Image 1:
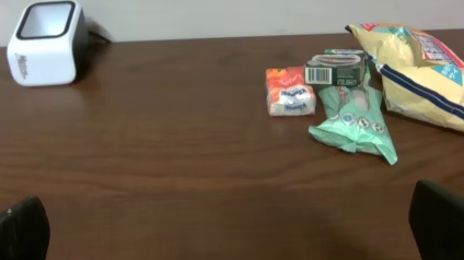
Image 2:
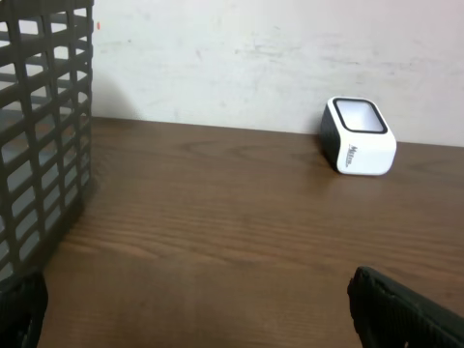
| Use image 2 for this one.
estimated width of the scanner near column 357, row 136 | 123 mm. |
